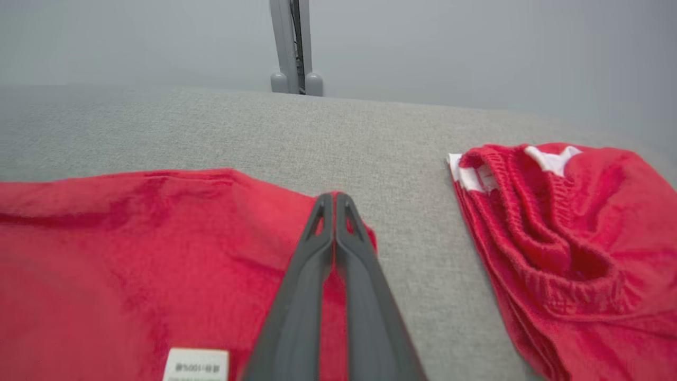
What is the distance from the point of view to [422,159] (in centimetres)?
21.9

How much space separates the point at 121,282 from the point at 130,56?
2.141 feet

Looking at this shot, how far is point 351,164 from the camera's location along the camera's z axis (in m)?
0.21

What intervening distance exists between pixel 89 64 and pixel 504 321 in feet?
2.93

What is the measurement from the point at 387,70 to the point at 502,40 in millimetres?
213

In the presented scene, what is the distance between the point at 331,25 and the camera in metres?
0.49

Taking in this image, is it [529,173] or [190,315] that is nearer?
[190,315]

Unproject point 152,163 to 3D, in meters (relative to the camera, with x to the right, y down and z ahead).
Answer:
(-0.150, -0.019, 0.208)

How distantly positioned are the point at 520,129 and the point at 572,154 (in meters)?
0.10

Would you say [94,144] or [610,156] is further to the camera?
[94,144]

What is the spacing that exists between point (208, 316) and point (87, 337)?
0.06 metres

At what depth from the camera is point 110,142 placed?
0.23 m

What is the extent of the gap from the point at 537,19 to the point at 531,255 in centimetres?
50.4

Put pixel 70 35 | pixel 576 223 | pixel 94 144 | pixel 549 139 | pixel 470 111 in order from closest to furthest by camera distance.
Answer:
pixel 576 223 < pixel 94 144 < pixel 549 139 < pixel 470 111 < pixel 70 35

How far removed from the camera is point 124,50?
0.56 meters

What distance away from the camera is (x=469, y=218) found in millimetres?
172

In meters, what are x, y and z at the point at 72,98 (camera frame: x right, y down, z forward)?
(-0.314, -0.104, 0.294)

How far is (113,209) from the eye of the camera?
14.6 centimetres

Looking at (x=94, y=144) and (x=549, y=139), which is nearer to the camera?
(x=94, y=144)

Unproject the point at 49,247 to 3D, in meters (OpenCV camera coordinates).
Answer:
(-0.168, 0.036, 0.142)

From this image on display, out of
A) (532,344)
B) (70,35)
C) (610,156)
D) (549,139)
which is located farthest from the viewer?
(70,35)

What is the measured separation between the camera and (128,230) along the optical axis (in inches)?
5.86

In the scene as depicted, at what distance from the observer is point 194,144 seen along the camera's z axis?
0.739ft
